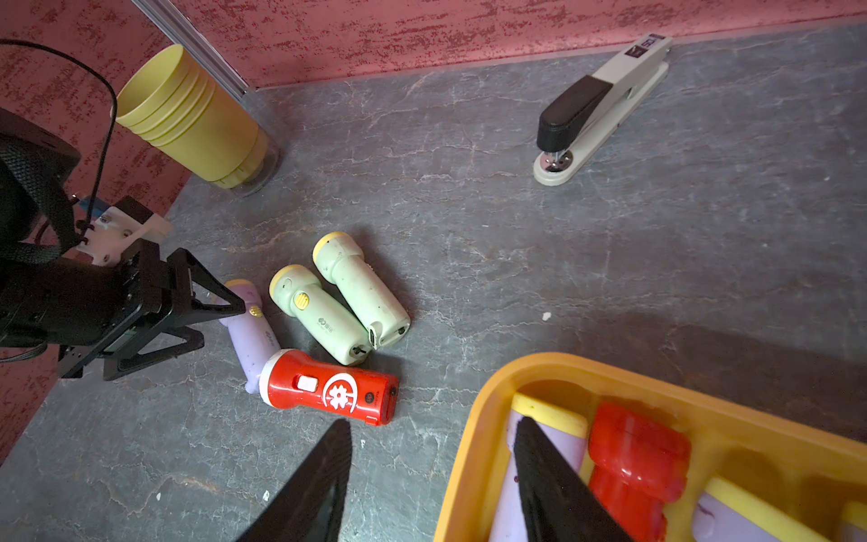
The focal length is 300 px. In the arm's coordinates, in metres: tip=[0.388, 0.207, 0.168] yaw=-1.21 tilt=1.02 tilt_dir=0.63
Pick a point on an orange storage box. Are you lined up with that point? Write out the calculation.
Orange storage box: at (778, 450)
Spot straight below the gripper: (501, 442)
Offset right in the image ≈ 0.131 m
Offset up in the image ≈ -0.001 m
Image right, in the arm's axes = (cos(yaw), sin(yaw)) = (cos(-1.21), sin(-1.21)) = (0.353, -0.936)
Image up, in the arm's axes = (-sin(yaw), cos(yaw)) = (0.936, 0.353)
Move = offset right × image right + offset up × image up = 0.131 × (0.353, -0.936) + (-0.001) × (0.936, 0.353) = (0.045, -0.123) m
Goal = tip + move = (0.388, 0.207) + (0.045, -0.123) = (0.433, 0.084) m
Distance to move = √(0.045² + (-0.123)²) = 0.131 m
Lined up (within 0.02 m)? 0.131 ≥ 0.02, so no
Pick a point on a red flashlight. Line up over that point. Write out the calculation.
Red flashlight: at (350, 392)
Spot straight below the gripper: (501, 442)
Offset right in the image ≈ -0.117 m
Offset up in the image ≈ 0.031 m
Image right, in the arm's axes = (cos(yaw), sin(yaw)) = (cos(-1.21), sin(-1.21)) = (0.353, -0.936)
Image up, in the arm's axes = (-sin(yaw), cos(yaw)) = (0.936, 0.353)
Move = offset right × image right + offset up × image up = -0.117 × (0.353, -0.936) + 0.031 × (0.936, 0.353) = (-0.012, 0.120) m
Goal = tip + move = (0.388, 0.207) + (-0.012, 0.120) = (0.376, 0.327) m
Distance to move = √((-0.012)² + 0.120²) = 0.121 m
Lined up to begin with (within 0.02 m)? 0.121 ≥ 0.02, so no
